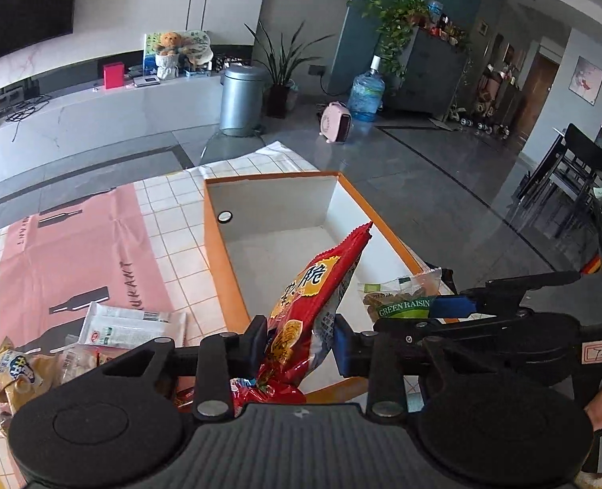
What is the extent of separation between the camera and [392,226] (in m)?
1.293

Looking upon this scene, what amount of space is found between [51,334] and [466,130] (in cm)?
414.9

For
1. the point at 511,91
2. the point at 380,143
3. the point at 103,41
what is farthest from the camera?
the point at 511,91

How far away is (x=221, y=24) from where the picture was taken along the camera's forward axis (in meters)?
1.427

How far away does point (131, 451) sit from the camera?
0.040m

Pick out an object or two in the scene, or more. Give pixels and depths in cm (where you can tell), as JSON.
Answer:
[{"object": "orange-rimmed white box", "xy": [221, 256]}, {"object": "red snack bag", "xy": [314, 300], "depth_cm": 13.3}, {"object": "pink mat", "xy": [69, 264], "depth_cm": 34.4}]

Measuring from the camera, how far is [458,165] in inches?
84.16

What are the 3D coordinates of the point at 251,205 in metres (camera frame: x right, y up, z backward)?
(-0.070, 0.055, -0.416)

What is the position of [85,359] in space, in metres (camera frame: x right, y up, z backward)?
(-0.240, -0.126, -0.250)

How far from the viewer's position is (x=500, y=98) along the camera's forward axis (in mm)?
3714

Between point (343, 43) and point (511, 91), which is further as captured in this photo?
point (511, 91)

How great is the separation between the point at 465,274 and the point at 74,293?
4.408 feet

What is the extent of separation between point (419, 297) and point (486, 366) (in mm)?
127

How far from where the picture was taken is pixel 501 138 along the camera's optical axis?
381.6cm

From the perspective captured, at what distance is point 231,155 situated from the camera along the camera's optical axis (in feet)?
4.773

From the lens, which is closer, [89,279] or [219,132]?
[89,279]

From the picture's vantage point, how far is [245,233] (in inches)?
17.71

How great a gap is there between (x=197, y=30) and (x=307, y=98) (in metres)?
1.110
